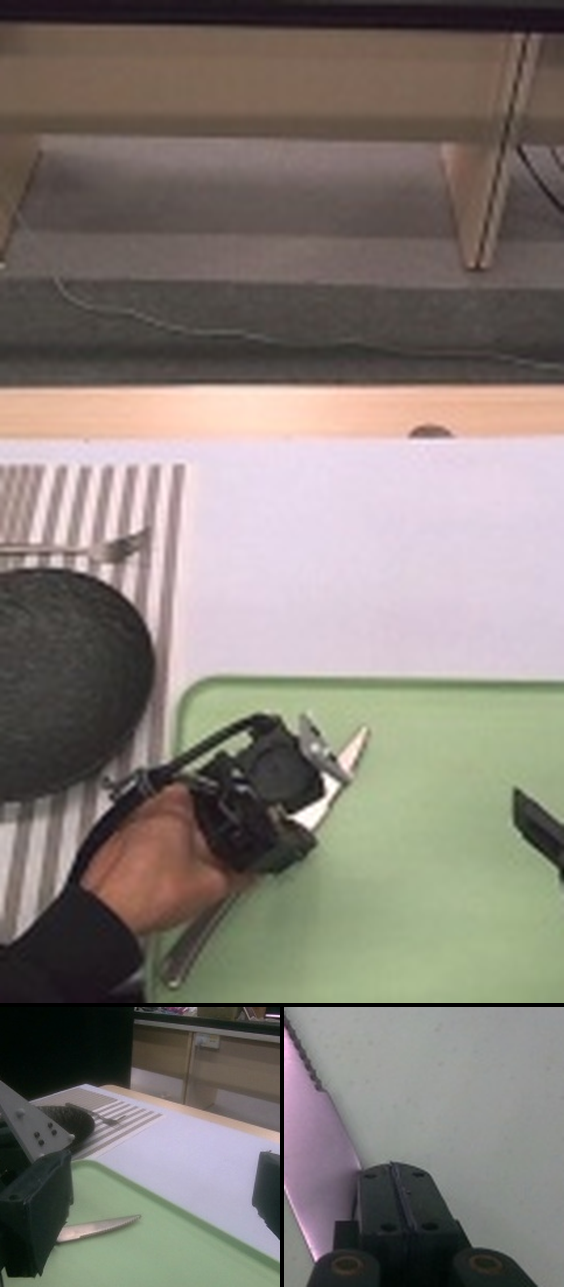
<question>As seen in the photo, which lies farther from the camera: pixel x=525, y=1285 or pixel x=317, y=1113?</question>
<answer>That would be pixel x=317, y=1113.</answer>
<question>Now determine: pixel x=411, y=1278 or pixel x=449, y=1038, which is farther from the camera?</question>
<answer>Pixel x=449, y=1038 is the more distant one.</answer>
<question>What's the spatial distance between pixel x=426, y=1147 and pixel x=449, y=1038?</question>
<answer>Roughly 1.3 inches.</answer>
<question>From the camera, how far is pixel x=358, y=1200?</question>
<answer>3.4 inches.</answer>
